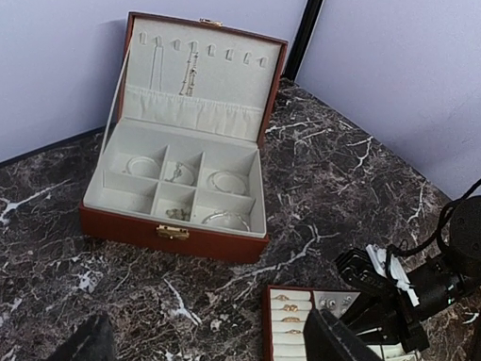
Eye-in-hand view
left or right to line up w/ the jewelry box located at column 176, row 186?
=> left
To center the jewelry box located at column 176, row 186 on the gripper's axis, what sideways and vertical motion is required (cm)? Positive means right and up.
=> (-4.1, -12.6)
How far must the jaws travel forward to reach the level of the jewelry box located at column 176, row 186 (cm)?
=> 32.7
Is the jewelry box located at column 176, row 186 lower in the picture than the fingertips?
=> no
